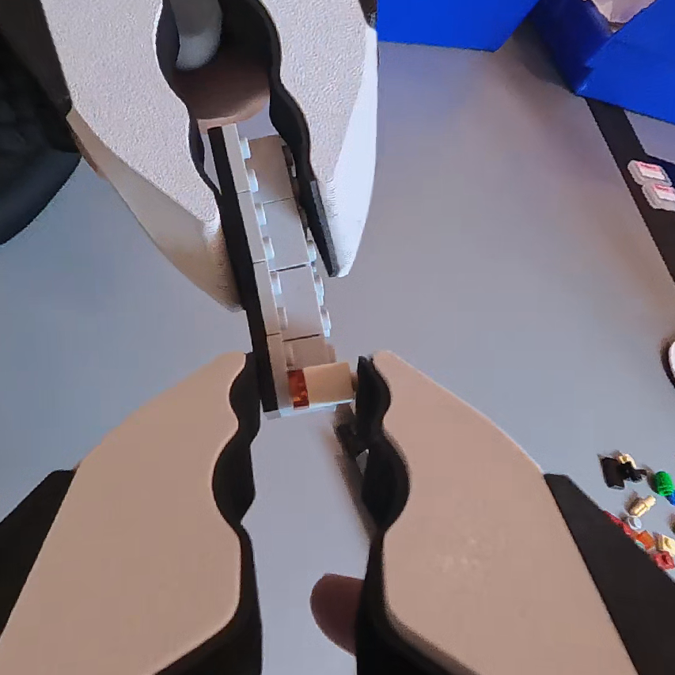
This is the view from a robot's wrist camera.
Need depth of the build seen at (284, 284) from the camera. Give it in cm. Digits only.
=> 14.3
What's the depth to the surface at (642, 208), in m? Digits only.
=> 0.504
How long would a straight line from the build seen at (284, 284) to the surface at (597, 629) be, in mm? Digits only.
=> 95
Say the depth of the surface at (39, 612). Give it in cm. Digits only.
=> 6.8
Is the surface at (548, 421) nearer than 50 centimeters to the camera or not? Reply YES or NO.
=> YES
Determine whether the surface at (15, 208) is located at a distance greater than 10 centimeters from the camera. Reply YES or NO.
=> YES
